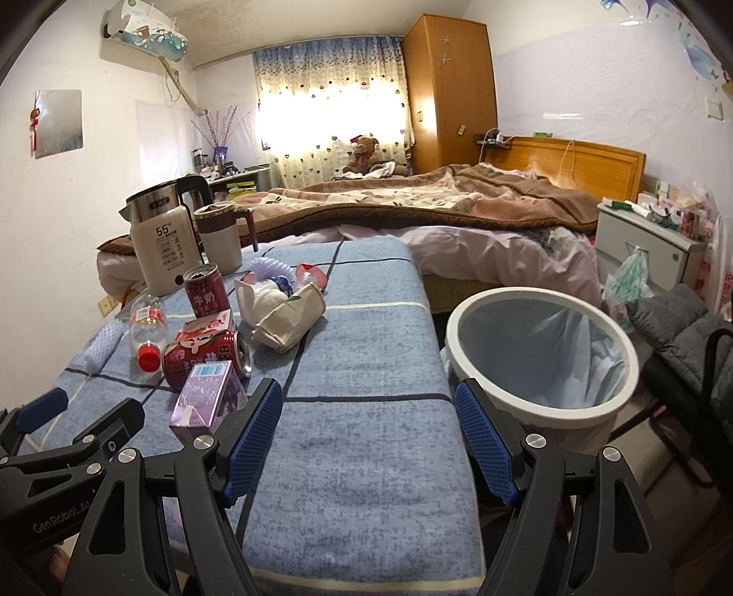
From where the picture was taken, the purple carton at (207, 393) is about 17.6 centimetres away.
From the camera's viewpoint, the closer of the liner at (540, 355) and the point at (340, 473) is the point at (340, 473).
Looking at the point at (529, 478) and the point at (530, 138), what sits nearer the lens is the point at (529, 478).
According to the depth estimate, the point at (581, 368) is 31.2 centimetres from the camera.
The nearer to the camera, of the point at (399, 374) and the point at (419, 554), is the point at (419, 554).
